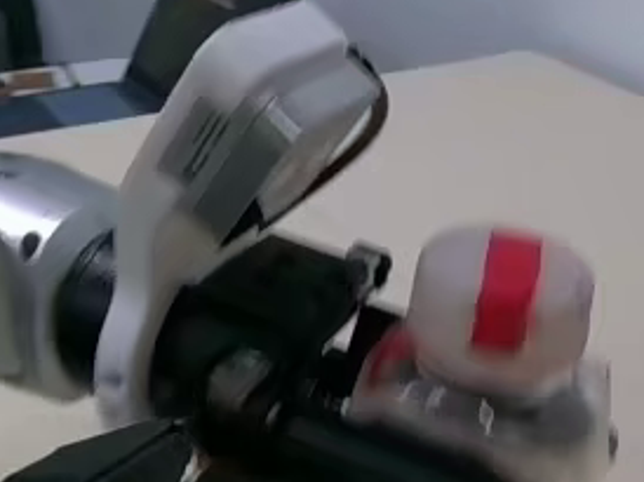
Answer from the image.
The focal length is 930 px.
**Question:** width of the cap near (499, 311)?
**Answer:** Roughly 4.0 cm.

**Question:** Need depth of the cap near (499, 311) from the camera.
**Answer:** Roughly 20.0 cm.

